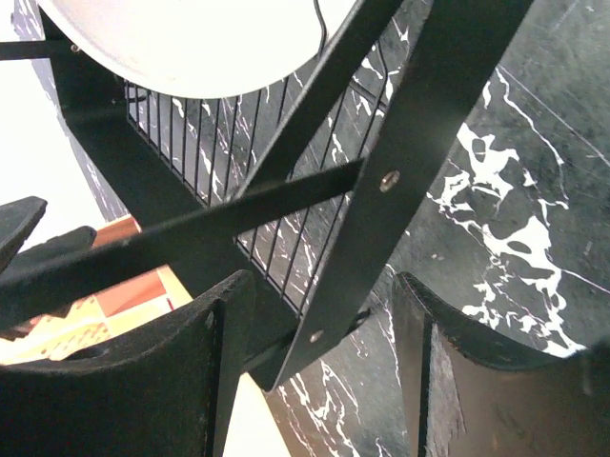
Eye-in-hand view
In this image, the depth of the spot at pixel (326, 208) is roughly twenty-five centimetres.
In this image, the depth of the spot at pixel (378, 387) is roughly twenty-seven centimetres.
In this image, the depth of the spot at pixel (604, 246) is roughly fourteen centimetres.
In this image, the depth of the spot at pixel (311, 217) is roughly twenty-six centimetres.
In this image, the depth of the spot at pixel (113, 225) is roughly forty-one centimetres.
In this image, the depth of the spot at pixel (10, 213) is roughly twenty-nine centimetres.
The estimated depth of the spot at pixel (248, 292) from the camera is fourteen centimetres.
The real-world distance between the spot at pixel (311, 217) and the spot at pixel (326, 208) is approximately two centimetres.
